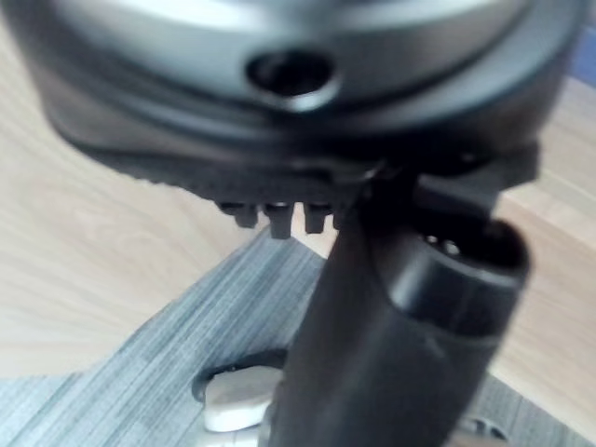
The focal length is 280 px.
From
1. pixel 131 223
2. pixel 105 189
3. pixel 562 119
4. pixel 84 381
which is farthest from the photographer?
pixel 84 381

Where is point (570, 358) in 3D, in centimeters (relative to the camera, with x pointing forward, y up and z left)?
(51.7, -21.7, -48.3)

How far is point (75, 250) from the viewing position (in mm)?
268

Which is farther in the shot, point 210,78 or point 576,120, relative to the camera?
point 576,120

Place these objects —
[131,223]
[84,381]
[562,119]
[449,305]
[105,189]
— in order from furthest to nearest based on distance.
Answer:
[84,381]
[131,223]
[105,189]
[562,119]
[449,305]

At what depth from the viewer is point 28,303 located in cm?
27.1

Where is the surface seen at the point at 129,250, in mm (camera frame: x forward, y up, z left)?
(327, -9, 215)

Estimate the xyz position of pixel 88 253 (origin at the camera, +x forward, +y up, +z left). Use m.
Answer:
(0.283, -0.011, 0.229)

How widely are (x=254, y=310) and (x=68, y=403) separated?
1.146ft

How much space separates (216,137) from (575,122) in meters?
0.237

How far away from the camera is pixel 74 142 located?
0.188 ft

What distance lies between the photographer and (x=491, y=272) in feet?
0.146

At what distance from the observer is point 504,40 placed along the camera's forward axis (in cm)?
4.3

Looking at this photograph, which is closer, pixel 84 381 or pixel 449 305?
pixel 449 305

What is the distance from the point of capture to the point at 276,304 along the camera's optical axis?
569 mm

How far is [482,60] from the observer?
0.045 metres

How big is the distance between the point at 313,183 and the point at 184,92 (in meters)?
0.029

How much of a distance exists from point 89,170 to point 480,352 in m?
0.280

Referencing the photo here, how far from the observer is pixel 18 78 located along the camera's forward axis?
147mm

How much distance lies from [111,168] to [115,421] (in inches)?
23.63

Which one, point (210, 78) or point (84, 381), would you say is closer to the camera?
point (210, 78)

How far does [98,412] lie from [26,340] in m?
0.254

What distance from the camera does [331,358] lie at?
0.193 ft
